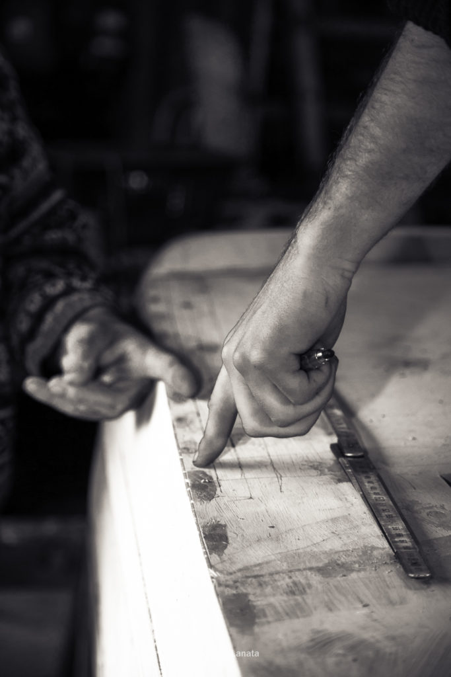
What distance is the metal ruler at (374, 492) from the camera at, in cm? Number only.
74
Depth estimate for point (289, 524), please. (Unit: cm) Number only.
71
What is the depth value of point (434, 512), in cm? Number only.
73
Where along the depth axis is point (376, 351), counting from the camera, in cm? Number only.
97
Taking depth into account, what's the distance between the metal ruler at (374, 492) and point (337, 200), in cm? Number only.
21
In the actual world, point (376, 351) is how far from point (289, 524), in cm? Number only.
31
